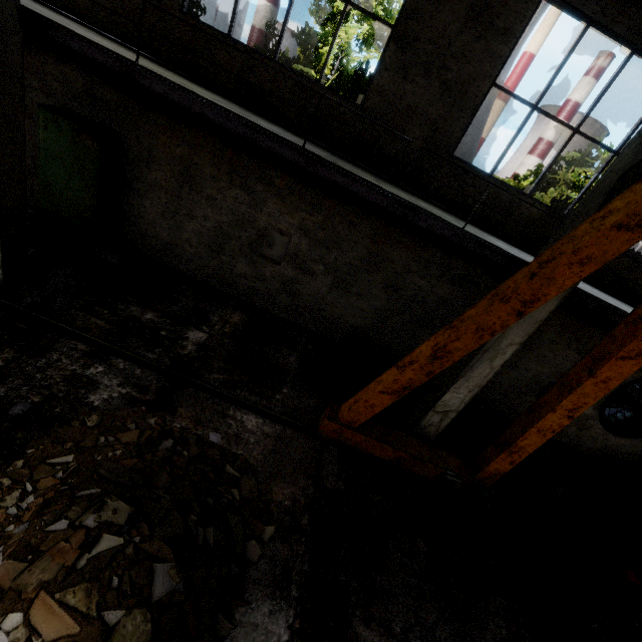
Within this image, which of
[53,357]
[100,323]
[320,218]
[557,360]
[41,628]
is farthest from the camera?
[557,360]

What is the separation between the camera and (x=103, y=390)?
15.6 feet

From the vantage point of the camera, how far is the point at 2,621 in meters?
2.35

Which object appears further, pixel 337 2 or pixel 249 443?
pixel 337 2

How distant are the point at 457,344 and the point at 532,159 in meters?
86.8

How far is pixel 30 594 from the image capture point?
97.7 inches

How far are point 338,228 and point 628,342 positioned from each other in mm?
5379

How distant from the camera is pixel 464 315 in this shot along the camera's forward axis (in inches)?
154

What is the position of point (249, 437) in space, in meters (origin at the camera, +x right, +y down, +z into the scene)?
(-1.15, 1.87, 5.15)

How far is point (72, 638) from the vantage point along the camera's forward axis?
238 cm

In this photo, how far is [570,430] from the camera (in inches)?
363

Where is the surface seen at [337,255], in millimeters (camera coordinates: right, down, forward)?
(393, -1560, 7621)

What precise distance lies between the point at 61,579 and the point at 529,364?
954 cm

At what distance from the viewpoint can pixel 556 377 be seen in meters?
8.46

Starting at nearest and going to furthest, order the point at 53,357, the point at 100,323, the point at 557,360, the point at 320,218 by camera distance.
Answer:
the point at 53,357, the point at 100,323, the point at 320,218, the point at 557,360

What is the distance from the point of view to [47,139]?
6.67 meters

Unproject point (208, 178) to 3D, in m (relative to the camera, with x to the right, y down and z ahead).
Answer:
(-2.51, -3.18, 7.15)

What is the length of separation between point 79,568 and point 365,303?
675 cm

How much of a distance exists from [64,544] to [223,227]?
6.38m

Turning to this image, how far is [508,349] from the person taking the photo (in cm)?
493

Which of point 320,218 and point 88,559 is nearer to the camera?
point 88,559

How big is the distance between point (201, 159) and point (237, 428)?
5.69 meters

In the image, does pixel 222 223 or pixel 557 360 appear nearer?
pixel 222 223
